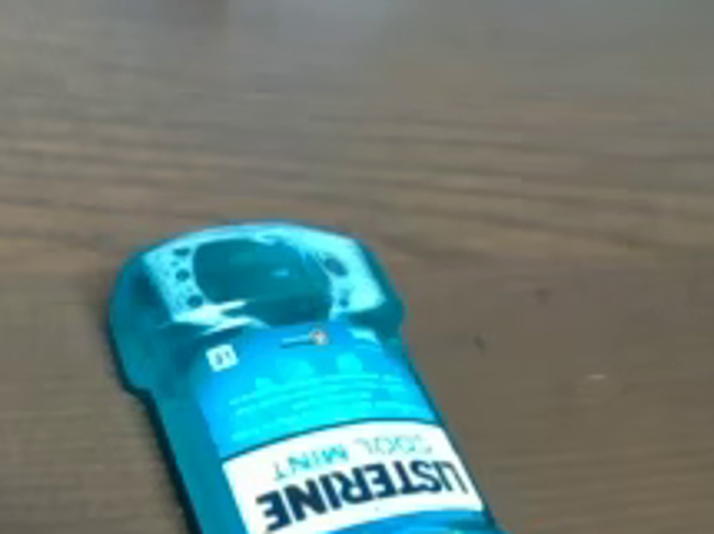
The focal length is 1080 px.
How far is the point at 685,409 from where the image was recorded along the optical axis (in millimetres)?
347

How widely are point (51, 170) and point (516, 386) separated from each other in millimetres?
160

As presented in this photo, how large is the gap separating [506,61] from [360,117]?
0.313 feet

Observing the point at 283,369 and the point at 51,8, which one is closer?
the point at 283,369

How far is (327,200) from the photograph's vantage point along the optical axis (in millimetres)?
370

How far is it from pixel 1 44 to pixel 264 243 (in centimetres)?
15.7

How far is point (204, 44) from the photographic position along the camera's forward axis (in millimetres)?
417

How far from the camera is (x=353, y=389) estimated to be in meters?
0.259

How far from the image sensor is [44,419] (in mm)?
268

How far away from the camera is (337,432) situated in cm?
24.8

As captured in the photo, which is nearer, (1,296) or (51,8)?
(1,296)

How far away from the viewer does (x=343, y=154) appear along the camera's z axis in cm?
39.2

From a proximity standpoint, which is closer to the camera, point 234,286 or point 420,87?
point 234,286

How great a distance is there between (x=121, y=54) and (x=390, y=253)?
5.09 inches

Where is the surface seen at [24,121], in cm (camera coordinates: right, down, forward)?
(-11.2, -4.9, 35.2)

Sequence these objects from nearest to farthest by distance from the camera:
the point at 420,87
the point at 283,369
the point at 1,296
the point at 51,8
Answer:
the point at 283,369
the point at 1,296
the point at 51,8
the point at 420,87

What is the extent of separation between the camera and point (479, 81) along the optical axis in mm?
458

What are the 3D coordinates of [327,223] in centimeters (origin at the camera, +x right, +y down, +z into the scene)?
(-1.1, -1.4, 36.1)

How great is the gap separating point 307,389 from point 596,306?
14.8 centimetres

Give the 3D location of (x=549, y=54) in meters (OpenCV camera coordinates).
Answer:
(0.083, -0.094, 0.493)

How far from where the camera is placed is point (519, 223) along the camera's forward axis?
1.290ft

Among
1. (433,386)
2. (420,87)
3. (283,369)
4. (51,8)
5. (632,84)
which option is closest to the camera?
(283,369)

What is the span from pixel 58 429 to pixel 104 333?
37 mm
